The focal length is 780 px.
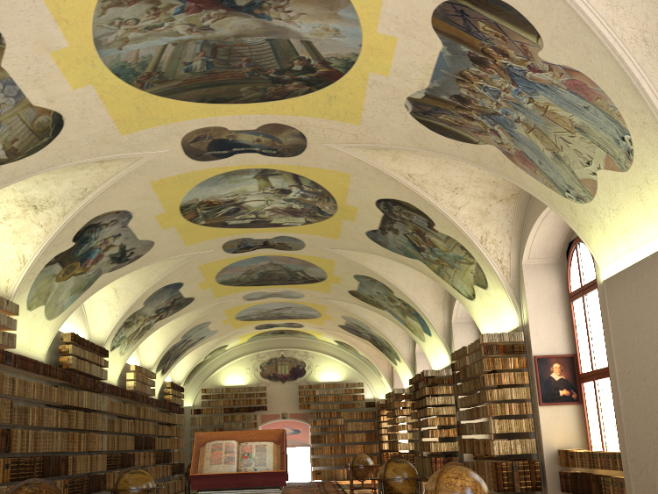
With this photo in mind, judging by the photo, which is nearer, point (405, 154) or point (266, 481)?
point (266, 481)

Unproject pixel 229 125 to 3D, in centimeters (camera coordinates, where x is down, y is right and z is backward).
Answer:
(-224, -182, -1421)

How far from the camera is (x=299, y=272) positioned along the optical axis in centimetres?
2628

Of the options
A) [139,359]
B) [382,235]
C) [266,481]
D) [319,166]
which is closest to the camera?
[266,481]

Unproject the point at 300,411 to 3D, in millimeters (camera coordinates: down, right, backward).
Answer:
(8654, -1528, -40751)

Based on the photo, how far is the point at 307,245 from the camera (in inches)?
890

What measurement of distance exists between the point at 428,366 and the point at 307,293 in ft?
19.8

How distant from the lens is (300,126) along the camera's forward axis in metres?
14.3

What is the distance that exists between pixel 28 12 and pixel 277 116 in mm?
5211

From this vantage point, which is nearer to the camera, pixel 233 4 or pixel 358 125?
pixel 233 4

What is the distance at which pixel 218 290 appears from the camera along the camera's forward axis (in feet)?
91.0

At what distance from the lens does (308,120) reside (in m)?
14.0

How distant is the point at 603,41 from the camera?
346 inches

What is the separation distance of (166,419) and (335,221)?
17167mm

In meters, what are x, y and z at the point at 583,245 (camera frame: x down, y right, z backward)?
(-0.03, 4.96, -15.42)

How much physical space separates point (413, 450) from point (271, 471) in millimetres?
23986

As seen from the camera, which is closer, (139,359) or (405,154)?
(405,154)

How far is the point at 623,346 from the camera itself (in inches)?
449

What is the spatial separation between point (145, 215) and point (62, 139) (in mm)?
5092

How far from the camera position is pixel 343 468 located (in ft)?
132

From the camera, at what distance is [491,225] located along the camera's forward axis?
16.3 m

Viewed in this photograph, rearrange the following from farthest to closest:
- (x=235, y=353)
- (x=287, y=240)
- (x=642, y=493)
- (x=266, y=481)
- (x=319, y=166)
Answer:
(x=235, y=353) > (x=287, y=240) > (x=319, y=166) > (x=642, y=493) > (x=266, y=481)

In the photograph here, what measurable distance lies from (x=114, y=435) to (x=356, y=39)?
673 inches
